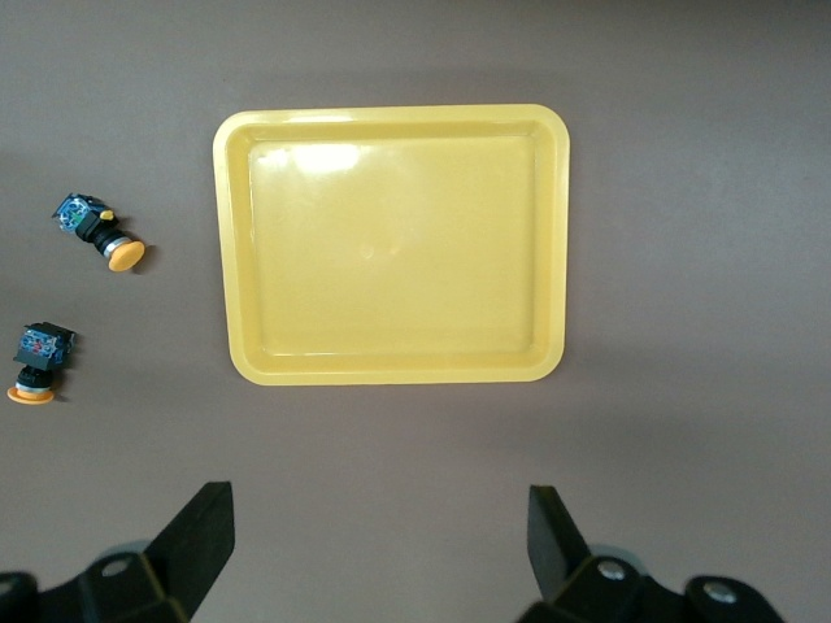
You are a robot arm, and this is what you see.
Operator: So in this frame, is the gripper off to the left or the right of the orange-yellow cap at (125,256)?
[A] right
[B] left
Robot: [A] right
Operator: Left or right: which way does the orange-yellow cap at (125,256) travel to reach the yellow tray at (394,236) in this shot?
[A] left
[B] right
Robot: [B] right
